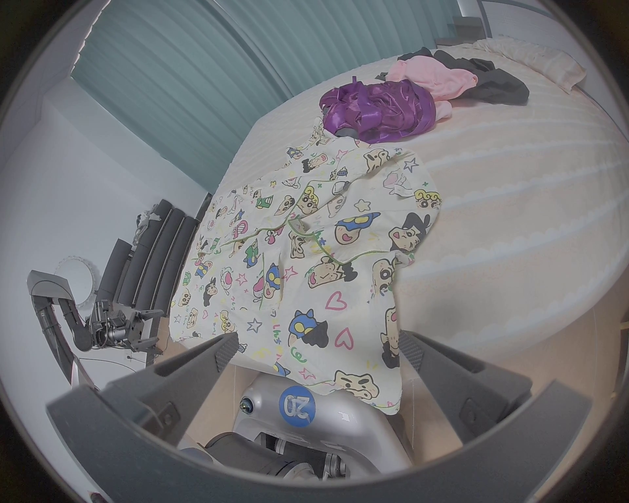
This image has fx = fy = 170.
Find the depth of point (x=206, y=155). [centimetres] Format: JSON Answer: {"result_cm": 160.7}
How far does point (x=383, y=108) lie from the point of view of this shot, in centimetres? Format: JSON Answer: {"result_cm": 23.8}
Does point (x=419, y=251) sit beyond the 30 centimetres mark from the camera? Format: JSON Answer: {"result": false}
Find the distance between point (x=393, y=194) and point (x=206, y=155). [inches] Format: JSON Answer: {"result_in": 86.9}
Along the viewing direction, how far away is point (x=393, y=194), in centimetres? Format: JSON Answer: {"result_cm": 21.4}
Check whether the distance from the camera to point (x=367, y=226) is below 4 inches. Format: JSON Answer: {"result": false}
